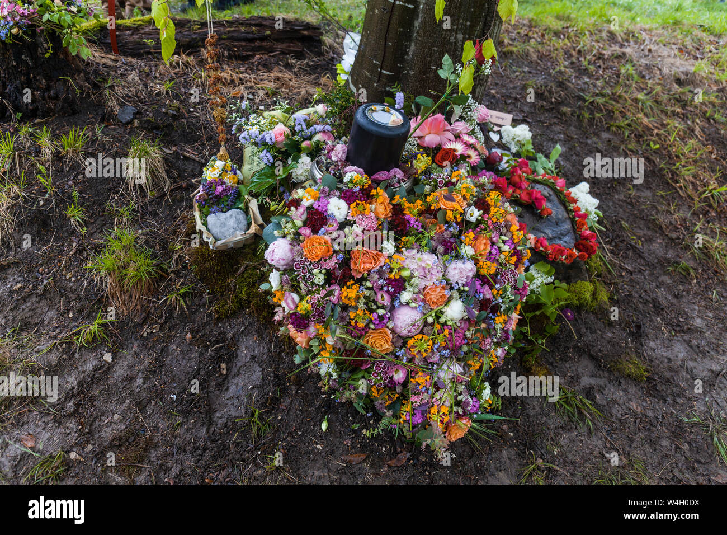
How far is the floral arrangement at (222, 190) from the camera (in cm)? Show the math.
Endpoints: (214, 156), (214, 213)
True size ≈ 34.1 cm
Apparent size = 213 − 156 = 57 px
Focal length ≈ 420 px
Depth = focal length × true size ÷ apparent size = 420 × 34.1 ÷ 57 = 251.3 cm
